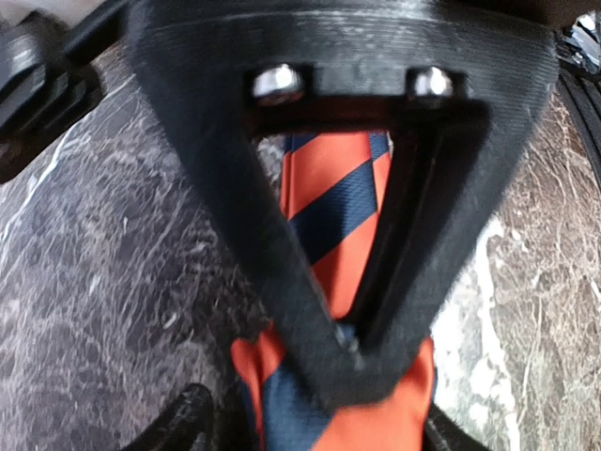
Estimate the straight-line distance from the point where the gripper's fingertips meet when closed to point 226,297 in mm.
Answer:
45

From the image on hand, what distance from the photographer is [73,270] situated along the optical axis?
0.395ft

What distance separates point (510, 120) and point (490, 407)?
105 millimetres

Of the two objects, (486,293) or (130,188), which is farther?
(130,188)

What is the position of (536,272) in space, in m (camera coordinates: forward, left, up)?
(0.114, -0.109, -0.020)

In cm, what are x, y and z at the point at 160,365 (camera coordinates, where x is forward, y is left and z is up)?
(10.2, 4.8, -5.0)

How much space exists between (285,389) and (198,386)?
0.115ft

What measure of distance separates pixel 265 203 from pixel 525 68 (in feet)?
0.143

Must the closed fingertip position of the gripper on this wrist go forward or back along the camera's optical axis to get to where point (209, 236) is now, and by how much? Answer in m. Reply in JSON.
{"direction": "forward", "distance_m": 0.034}

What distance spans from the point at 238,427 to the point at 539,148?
0.681ft

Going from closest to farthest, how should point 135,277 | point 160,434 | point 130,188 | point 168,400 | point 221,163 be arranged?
point 221,163, point 160,434, point 168,400, point 135,277, point 130,188

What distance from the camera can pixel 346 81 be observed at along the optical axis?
3.6cm

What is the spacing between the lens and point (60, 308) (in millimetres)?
112

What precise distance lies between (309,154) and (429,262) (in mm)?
90

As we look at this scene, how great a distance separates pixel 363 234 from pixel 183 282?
0.228 ft

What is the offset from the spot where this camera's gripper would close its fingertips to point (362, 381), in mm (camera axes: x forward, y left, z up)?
(-33, -12, 22)

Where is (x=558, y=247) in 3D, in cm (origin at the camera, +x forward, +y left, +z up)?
(11.9, -12.8, -1.0)

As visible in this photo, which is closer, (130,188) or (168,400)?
(168,400)

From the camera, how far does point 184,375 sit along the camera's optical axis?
0.101 meters

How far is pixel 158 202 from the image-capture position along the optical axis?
13.6 cm

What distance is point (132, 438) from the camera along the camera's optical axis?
89 millimetres

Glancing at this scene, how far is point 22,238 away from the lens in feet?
0.423

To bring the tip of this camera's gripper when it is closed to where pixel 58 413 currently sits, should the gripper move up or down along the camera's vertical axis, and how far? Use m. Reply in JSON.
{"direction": "down", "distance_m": 0.021}

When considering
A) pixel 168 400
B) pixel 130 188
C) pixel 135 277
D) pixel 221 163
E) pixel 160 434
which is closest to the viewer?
pixel 221 163

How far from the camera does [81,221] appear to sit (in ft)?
0.434

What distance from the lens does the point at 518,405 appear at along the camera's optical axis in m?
0.089
